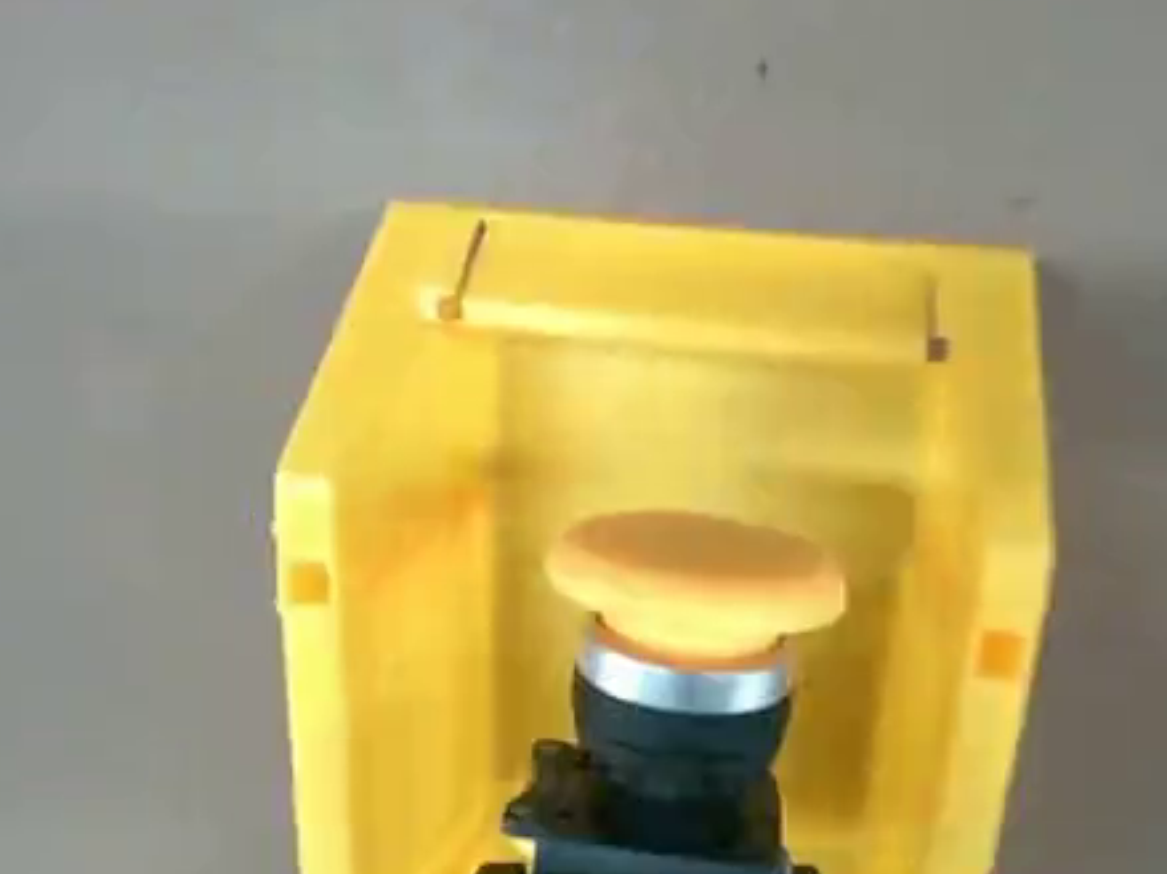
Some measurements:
How long is the orange-yellow cap? (Unit: centimetres) -> 4 cm.
In this picture, how far from the camera is the yellow box? (Unit: centimetres) -> 17 cm.
From where this photo was taken, how far away is the orange-yellow cap? (Unit: centimetres) -> 12 cm.
Estimate, in the real 3D scene, the distance from the orange-yellow cap at (689, 585) to the yellow box at (384, 622). (Unit: centimetres) -> 7 cm.
